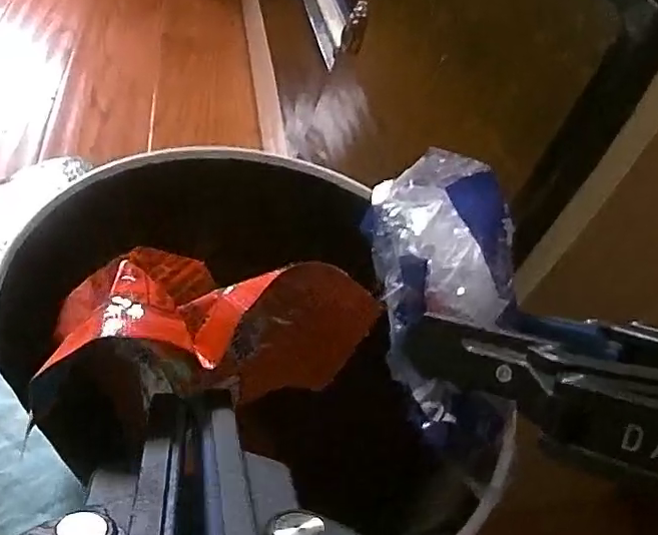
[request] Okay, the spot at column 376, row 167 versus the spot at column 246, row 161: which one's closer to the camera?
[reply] the spot at column 246, row 161
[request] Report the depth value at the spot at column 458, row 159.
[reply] approximately 21.6 centimetres
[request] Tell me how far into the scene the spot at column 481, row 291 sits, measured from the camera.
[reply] approximately 19.4 centimetres
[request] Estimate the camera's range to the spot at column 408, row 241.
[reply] approximately 20.3 centimetres
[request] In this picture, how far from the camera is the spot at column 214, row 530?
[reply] approximately 7.7 centimetres
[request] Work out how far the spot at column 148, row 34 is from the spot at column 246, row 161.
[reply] approximately 103.8 centimetres
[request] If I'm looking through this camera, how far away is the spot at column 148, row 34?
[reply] approximately 116.6 centimetres
